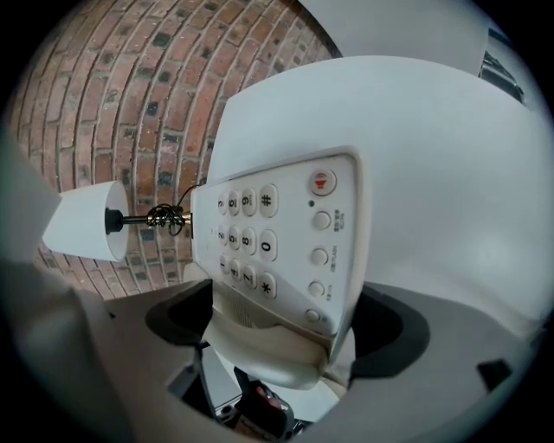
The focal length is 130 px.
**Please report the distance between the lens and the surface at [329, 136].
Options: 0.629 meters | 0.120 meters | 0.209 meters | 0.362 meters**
0.120 meters

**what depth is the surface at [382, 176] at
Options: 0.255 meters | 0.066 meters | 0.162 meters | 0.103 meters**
0.103 meters

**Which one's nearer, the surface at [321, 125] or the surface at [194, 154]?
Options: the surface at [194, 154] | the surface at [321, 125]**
the surface at [321, 125]

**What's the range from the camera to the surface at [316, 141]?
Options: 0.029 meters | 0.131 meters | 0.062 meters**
0.131 meters

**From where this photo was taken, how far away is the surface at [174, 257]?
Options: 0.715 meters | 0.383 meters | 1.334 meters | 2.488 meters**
0.383 meters

